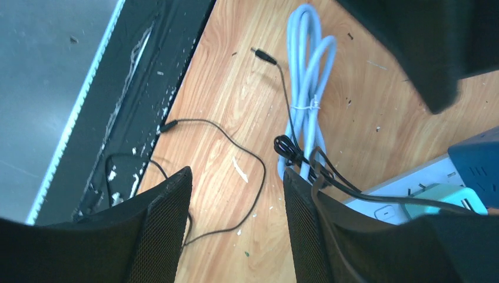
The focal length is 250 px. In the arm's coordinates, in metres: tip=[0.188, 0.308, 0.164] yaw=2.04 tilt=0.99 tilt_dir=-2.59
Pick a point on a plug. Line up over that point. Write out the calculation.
Plug: pixel (459, 196)
Going straight down, the gripper lands at: (258, 172)
Error right in the picture ≈ 0.163 m
Error up in the picture ≈ -0.017 m
Picture right, in the arm's axes = (cos(yaw), sin(yaw)) = (cos(2.04), sin(2.04)) = (-0.452, 0.892)
Picture up, in the arm's axes = (-sin(yaw), cos(yaw)) = (-0.892, -0.452)
Move = error right × picture right + error up × picture up = 0.163 × (-0.452, 0.892) + (-0.017) × (-0.892, -0.452) = (-0.059, 0.153) m
Target = tip + move = (0.188, 0.308) + (-0.059, 0.153) = (0.129, 0.461) m
Distance to move = √((-0.059)² + 0.153²) = 0.164 m
Lined up before moving (within 0.02 m)? 0.164 ≥ 0.02, so no
